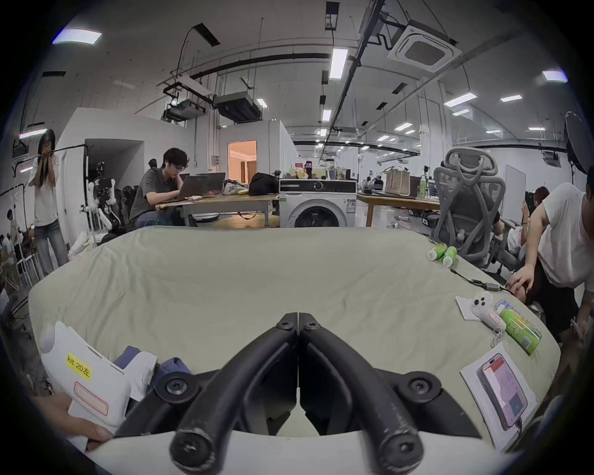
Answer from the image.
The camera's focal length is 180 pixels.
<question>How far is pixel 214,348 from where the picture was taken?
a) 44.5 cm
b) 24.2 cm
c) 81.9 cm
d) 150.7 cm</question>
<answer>b</answer>
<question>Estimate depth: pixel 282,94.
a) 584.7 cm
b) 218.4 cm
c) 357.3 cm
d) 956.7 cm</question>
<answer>a</answer>
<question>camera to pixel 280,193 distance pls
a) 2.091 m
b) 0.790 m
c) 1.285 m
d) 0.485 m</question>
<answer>c</answer>
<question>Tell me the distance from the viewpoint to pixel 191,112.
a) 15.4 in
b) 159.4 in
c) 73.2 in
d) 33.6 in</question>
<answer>b</answer>
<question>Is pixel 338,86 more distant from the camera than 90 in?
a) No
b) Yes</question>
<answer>b</answer>
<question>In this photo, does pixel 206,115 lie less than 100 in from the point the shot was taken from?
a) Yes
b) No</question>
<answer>b</answer>
